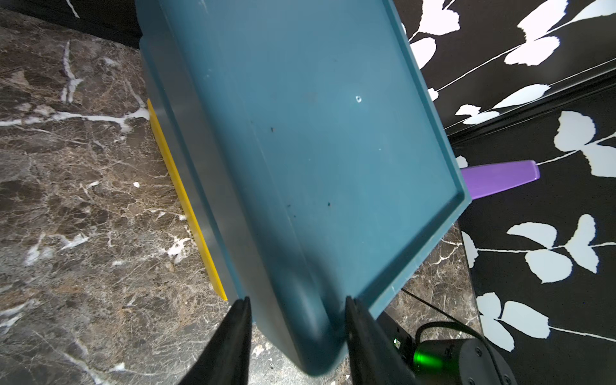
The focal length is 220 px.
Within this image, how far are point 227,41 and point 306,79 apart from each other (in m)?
0.041

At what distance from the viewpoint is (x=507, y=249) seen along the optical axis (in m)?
0.596

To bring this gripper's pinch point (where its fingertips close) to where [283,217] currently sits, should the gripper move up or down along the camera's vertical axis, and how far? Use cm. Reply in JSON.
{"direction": "up", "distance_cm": 3.9}

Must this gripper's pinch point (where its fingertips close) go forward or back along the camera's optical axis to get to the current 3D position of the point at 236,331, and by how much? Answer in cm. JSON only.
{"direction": "back", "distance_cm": 2.5}

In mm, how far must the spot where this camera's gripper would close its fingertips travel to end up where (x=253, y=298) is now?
29

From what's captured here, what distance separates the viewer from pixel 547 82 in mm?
477

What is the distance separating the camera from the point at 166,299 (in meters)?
0.244

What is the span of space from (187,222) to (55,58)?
22.2 centimetres

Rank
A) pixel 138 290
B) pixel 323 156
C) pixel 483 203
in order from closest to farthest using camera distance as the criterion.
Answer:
pixel 323 156
pixel 138 290
pixel 483 203

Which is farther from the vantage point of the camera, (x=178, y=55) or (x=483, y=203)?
(x=483, y=203)

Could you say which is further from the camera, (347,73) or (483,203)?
(483,203)

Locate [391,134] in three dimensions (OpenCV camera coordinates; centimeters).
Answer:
(6.1, -3.4, 14.7)

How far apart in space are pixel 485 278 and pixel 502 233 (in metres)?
0.134

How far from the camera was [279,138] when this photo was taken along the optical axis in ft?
0.327

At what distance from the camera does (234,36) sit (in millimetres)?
97

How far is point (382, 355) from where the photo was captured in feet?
0.210

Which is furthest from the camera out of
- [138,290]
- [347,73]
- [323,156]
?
[138,290]

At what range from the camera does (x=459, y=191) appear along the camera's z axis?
0.179 metres

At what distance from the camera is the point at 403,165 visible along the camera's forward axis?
0.147m

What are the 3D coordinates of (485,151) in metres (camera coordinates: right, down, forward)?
(0.548, -0.098, 0.645)

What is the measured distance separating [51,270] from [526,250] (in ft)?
2.968

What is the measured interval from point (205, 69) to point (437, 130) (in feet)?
0.581

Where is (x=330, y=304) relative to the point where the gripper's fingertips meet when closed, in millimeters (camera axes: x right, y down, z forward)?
(12, -2, 0)

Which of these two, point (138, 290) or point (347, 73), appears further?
point (138, 290)

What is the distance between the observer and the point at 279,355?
29.3 cm

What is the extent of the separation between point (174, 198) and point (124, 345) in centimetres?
14.8

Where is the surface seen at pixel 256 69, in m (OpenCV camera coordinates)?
(-0.021, -0.051, 0.100)
